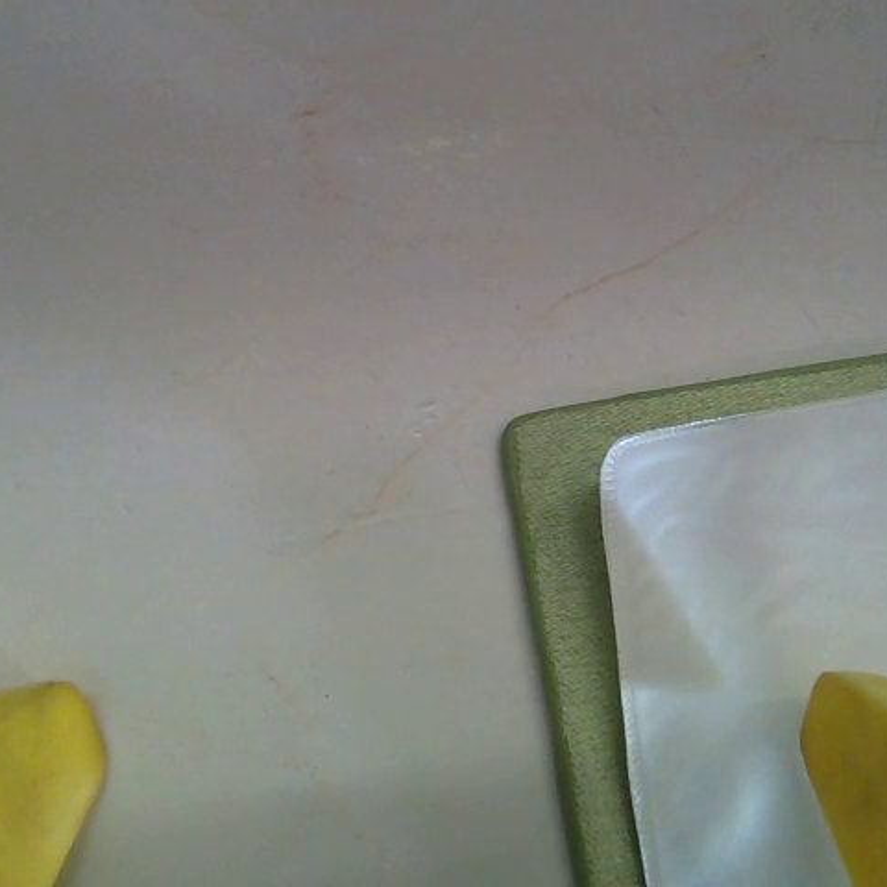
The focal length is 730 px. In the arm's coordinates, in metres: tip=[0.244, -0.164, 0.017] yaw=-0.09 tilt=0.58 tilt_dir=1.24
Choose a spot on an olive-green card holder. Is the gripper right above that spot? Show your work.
Olive-green card holder: at (546, 610)
Going straight down, the gripper lands at: (431, 703)
Offset right in the picture ≈ 0.016 m
Offset up in the picture ≈ 0.012 m
Picture right, in the arm's axes = (cos(yaw), sin(yaw)) = (cos(-0.09), sin(-0.09)) = (0.996, -0.090)
Picture up, in the arm's axes = (-sin(yaw), cos(yaw)) = (0.090, 0.996)
Move = offset right × picture right + offset up × picture up = 0.016 × (0.996, -0.090) + 0.012 × (0.090, 0.996) = (0.017, 0.011) m
Goal = tip + move = (0.244, -0.164) + (0.017, 0.011) = (0.261, -0.153) m
Length of the move = √(0.017² + 0.011²) = 0.02025 m
Lined up (within 0.02 m)? 0.02025 ≥ 0.02, so no
